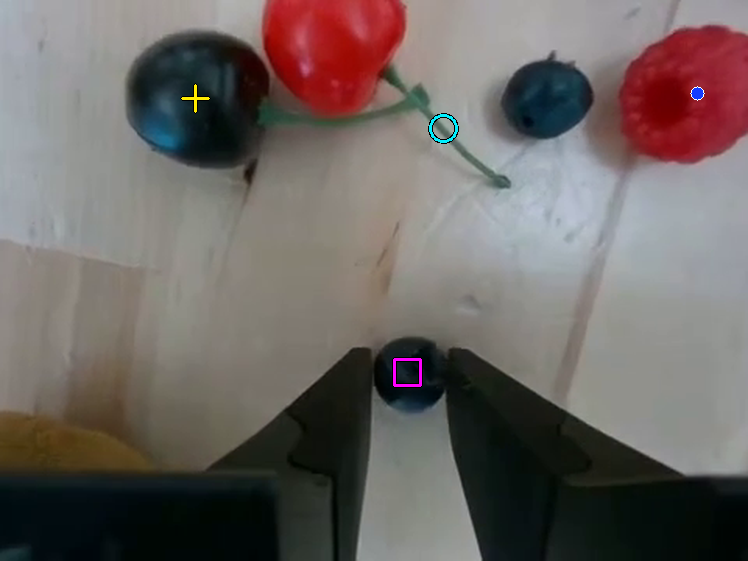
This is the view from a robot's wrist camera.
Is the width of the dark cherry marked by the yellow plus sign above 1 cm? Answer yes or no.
yes
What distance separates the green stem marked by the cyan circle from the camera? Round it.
10 cm
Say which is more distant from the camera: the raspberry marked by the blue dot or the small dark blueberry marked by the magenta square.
the small dark blueberry
